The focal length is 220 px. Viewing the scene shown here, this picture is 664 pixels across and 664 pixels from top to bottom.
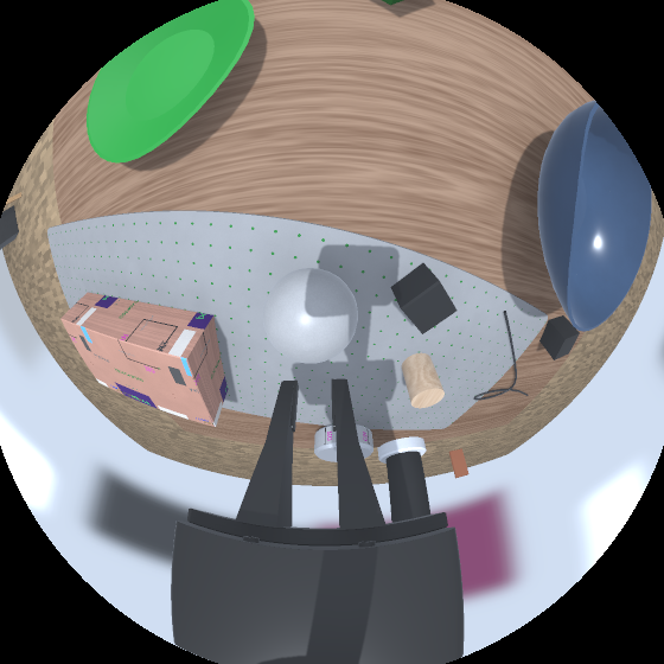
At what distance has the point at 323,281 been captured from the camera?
0.11m

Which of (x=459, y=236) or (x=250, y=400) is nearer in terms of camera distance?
(x=459, y=236)

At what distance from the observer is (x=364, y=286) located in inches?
5.86

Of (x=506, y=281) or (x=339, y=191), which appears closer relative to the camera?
(x=339, y=191)

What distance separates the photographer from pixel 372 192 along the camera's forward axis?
0.11 metres

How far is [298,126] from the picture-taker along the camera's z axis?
0.08 meters

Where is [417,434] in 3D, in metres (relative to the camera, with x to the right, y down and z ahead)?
(0.147, 0.176, 0.326)

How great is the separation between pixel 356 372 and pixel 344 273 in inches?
4.10

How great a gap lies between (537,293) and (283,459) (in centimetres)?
25.2

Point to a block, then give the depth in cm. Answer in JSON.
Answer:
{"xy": [423, 299], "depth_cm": 12.1}

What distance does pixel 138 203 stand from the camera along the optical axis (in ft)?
0.32

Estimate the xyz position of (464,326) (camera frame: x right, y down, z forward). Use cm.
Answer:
(11.9, -0.5, 17.2)

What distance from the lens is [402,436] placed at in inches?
12.91

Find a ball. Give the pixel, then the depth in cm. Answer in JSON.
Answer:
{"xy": [310, 315], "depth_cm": 10.2}

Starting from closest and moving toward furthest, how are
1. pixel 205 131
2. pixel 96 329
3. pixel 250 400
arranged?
pixel 205 131, pixel 96 329, pixel 250 400

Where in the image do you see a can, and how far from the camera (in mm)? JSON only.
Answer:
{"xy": [329, 442], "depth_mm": 257}

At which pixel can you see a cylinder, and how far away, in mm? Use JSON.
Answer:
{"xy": [422, 381], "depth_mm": 169}

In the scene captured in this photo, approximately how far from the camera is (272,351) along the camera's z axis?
0.623 ft

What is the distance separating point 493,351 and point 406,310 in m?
0.15

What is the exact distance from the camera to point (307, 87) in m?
0.07

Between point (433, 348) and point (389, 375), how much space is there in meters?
0.05

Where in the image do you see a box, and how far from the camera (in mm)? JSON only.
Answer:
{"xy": [152, 353], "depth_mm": 121}
